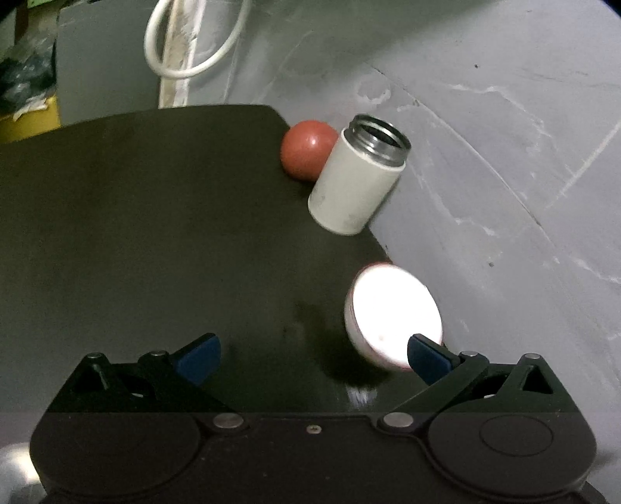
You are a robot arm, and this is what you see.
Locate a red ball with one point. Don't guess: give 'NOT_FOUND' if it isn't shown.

(305, 149)

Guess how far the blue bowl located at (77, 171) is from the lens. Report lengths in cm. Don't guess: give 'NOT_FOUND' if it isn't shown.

NOT_FOUND

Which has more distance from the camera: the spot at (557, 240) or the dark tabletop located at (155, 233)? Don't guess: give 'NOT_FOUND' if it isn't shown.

dark tabletop located at (155, 233)

